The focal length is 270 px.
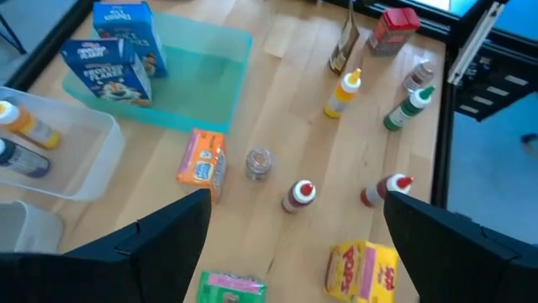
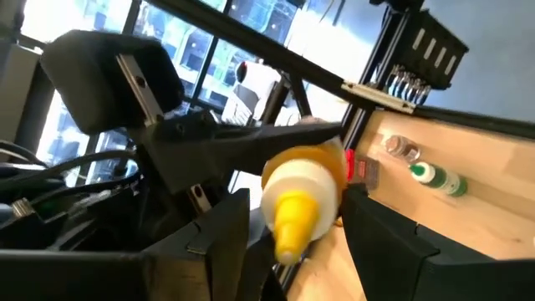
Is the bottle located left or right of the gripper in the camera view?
right
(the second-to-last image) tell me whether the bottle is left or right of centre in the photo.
left
